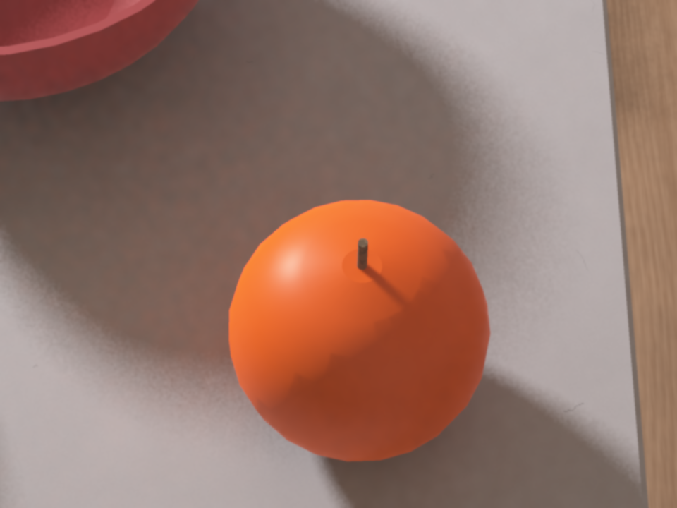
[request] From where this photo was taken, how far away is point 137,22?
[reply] ~38.5 centimetres
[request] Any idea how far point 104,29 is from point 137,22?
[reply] ~1.1 centimetres
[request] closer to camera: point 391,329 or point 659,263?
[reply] point 391,329
